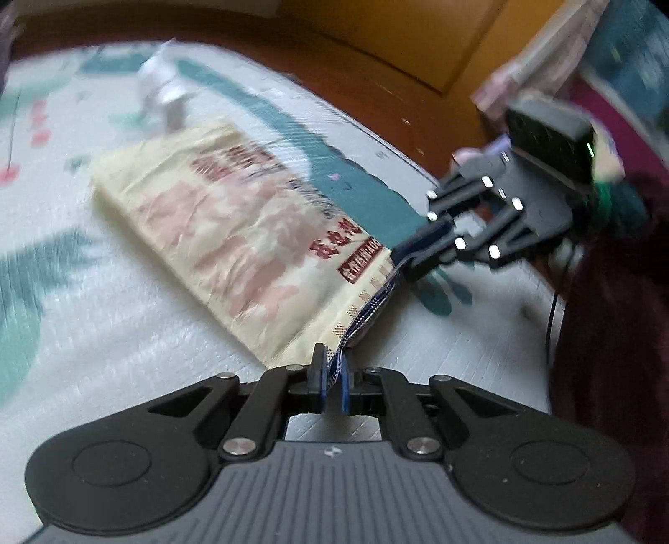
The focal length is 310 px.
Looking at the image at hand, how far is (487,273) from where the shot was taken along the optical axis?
0.307 m

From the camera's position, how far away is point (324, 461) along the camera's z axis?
5.6cm

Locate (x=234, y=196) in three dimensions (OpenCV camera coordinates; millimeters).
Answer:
(-67, -57, 195)

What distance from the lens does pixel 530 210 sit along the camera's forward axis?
211 mm

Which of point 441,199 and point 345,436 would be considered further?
point 441,199

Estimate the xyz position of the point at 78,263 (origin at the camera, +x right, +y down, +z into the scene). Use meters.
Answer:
(-0.146, -0.012, 0.134)

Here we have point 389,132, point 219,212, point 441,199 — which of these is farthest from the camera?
point 389,132

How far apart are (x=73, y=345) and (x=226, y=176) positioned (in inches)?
5.86

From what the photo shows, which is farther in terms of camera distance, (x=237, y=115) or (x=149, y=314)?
(x=237, y=115)

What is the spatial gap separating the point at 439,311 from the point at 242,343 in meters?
0.149

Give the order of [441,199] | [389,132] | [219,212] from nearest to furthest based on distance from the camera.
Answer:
[219,212], [441,199], [389,132]

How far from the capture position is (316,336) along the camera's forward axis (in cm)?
16.8

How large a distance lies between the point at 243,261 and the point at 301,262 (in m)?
0.037

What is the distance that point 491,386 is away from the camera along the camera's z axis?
0.657 feet

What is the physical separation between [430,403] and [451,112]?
1.098 m

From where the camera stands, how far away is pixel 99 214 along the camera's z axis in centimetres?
16.0

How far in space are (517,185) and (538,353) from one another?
160 mm

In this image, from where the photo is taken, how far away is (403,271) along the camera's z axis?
23.2 centimetres

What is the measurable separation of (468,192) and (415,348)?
149mm

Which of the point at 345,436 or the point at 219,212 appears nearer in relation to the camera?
the point at 345,436

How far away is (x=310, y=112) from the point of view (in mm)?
424

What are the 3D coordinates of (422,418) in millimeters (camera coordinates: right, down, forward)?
(22, 33, 71)

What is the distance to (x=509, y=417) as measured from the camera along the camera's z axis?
65mm
